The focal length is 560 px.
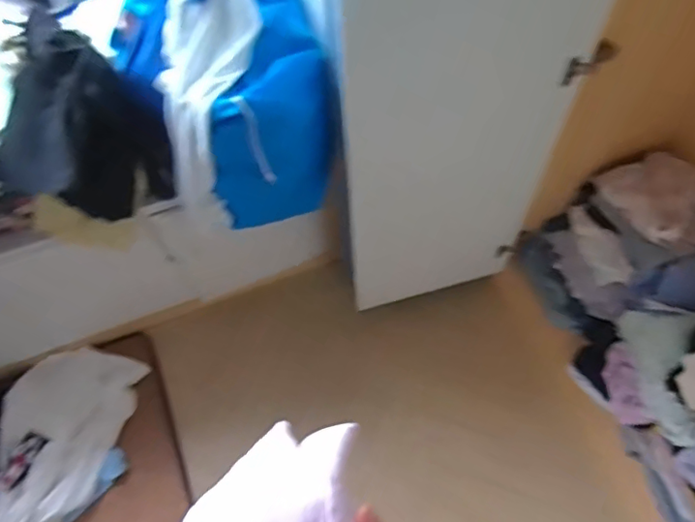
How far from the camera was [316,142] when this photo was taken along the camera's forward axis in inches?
45.33

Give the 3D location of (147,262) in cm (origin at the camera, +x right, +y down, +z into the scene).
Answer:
(-48.5, 0.6, 135.5)

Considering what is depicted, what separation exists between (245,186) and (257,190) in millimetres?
34

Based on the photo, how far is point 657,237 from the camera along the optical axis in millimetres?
1170

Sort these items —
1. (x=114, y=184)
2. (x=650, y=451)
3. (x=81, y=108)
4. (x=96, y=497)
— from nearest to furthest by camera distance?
(x=81, y=108) < (x=114, y=184) < (x=650, y=451) < (x=96, y=497)

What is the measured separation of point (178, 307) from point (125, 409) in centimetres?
30.8

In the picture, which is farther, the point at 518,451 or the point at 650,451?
the point at 518,451

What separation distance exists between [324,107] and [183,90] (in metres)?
0.280

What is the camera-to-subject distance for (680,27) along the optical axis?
1109 millimetres

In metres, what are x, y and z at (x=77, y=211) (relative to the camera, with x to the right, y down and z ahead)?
(-0.548, -0.099, 1.144)

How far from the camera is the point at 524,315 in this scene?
1452mm

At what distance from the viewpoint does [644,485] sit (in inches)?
49.39

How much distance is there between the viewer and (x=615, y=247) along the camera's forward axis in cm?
130.9

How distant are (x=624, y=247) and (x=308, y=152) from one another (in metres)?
0.763

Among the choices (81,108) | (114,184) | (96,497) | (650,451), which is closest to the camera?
(81,108)

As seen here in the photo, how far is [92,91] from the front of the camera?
0.967 metres

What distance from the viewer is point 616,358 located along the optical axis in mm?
1293

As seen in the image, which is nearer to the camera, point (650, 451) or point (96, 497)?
point (650, 451)

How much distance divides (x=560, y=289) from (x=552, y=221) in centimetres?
18.0

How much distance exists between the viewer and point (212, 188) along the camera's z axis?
3.534 ft

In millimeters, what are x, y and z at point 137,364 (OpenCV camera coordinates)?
(-592, 294, 1567)

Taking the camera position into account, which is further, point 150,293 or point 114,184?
point 150,293

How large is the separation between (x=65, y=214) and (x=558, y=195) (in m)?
1.143
